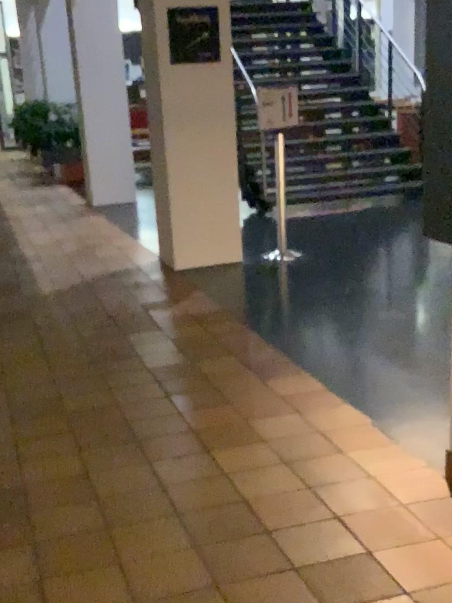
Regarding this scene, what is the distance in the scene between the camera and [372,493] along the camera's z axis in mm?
3118

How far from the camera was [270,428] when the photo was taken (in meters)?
3.78

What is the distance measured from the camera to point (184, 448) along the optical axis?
3.61 m

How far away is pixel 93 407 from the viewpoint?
4136mm

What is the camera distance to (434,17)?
2996 mm

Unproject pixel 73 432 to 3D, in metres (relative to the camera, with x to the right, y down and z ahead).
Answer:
(-0.67, 0.58, 3.85)

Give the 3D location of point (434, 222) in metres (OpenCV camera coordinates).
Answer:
(0.74, -0.28, 3.14)

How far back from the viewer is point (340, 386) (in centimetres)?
424

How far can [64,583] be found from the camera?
2.64m

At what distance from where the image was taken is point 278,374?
4.47 meters

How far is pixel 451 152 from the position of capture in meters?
2.97
